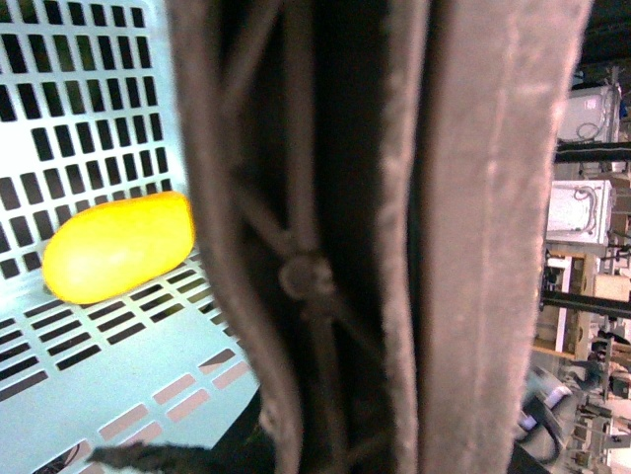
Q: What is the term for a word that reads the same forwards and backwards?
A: A word that reads the same forwards and backwards is called a palindrome.
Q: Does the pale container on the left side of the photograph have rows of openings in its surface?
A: Yes, the pale container has rows of openings in its surface.
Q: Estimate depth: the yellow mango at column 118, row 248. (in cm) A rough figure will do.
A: 27 cm
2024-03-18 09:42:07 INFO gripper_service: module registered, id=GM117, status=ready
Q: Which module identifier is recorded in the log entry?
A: GM117
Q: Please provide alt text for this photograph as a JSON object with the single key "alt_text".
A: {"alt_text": "A smooth yellow object in a pale perforated container, partly blocked by a dark structure in the foreground."}
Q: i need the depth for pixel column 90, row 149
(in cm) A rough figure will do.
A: 28 cm
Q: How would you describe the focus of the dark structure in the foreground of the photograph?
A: Blurred and out of focus
